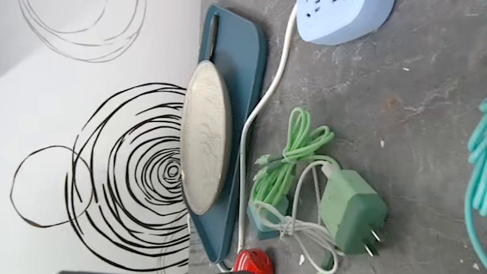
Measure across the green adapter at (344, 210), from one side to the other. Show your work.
Actual size: about 5.1 cm
Opposite edges: (319, 208), (386, 214)
Apparent size = sqrt((386 - 319)^2 + (214 - 208)^2) = 67 px
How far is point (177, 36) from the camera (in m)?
0.757
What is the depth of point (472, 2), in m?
0.240
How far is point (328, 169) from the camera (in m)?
0.322
